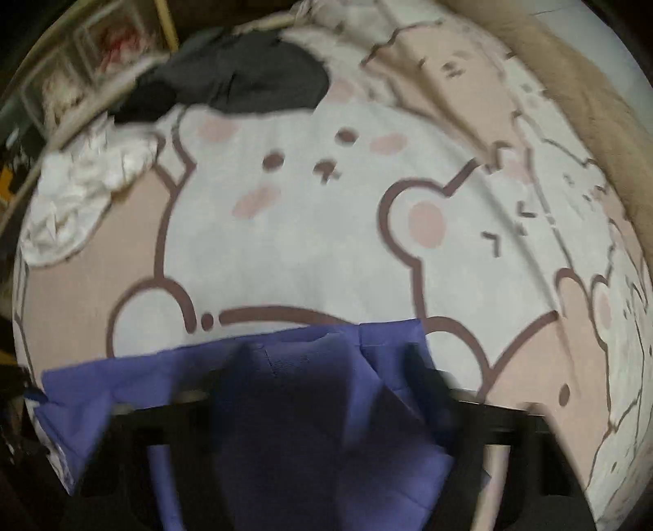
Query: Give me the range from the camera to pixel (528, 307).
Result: Pixel (528, 307) sits about 18.2 centimetres away.
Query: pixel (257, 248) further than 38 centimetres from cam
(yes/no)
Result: no
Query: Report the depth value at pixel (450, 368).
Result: Approximately 16.8 centimetres.
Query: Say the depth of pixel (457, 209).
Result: Roughly 21.5 centimetres.
